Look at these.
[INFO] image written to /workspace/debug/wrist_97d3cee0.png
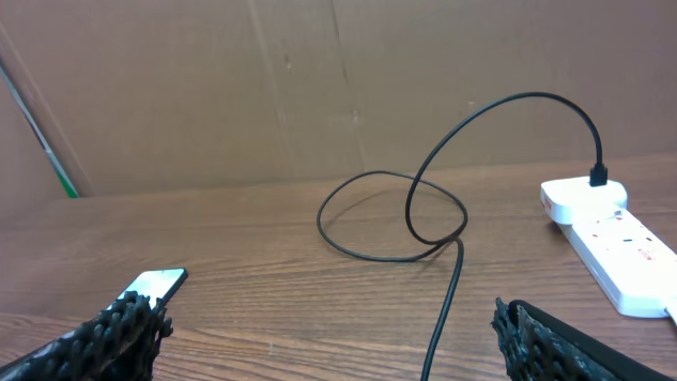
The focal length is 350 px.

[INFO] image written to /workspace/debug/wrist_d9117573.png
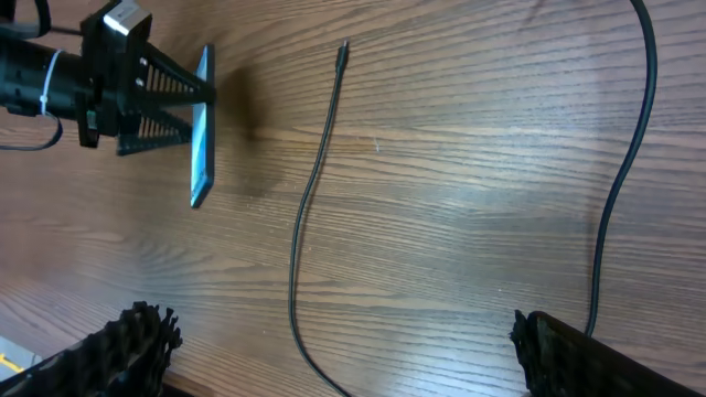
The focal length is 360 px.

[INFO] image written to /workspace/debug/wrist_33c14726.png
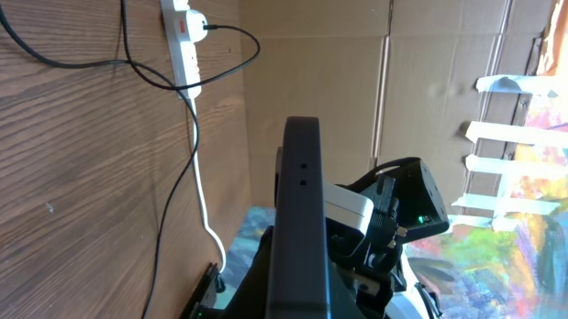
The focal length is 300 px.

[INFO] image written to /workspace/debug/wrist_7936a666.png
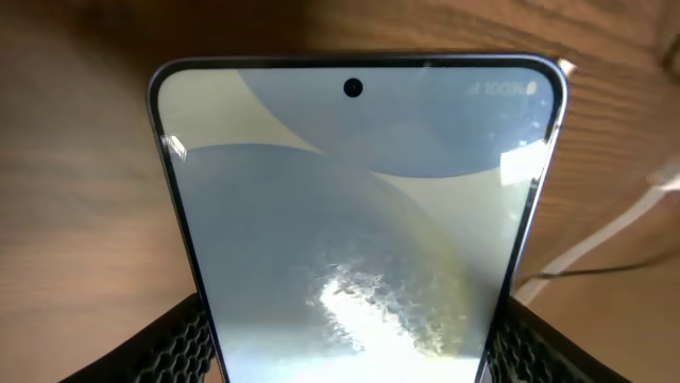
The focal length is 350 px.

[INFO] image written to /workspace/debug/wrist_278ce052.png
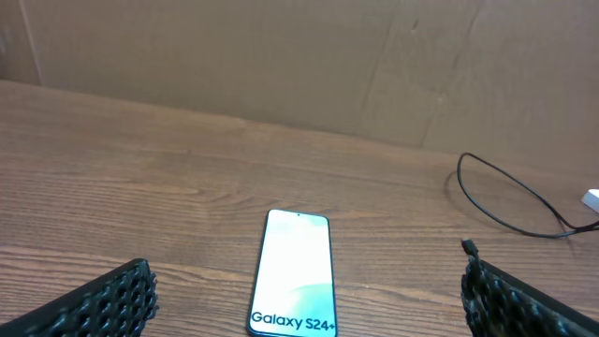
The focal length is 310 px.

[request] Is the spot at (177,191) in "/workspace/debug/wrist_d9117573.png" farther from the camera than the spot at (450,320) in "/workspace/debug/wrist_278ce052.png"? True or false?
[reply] True
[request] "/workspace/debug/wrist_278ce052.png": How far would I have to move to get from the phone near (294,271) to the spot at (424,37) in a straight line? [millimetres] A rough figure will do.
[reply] Around 476mm
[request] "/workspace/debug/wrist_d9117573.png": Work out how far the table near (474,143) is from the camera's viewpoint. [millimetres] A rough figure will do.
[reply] Around 315mm
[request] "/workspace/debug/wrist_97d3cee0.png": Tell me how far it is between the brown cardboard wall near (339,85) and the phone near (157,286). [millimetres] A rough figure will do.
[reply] Around 411mm
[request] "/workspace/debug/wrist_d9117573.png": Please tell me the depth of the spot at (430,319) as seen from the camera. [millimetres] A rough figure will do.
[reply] Around 340mm
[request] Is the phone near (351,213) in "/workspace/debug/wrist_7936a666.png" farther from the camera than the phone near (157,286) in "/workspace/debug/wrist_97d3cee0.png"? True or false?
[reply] False
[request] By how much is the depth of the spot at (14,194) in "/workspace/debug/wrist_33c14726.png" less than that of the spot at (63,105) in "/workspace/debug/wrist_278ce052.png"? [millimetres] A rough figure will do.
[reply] 251mm
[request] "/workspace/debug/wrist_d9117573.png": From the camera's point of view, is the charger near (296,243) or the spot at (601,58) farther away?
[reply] The charger near (296,243)
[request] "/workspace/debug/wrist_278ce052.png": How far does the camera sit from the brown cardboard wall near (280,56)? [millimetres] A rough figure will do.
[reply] Around 562mm
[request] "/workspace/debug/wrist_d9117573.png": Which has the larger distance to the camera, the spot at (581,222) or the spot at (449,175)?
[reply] The spot at (449,175)
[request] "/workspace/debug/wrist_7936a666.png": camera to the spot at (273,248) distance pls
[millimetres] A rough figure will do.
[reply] Around 78mm
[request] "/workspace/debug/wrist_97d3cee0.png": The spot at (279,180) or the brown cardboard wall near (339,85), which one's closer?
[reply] The brown cardboard wall near (339,85)
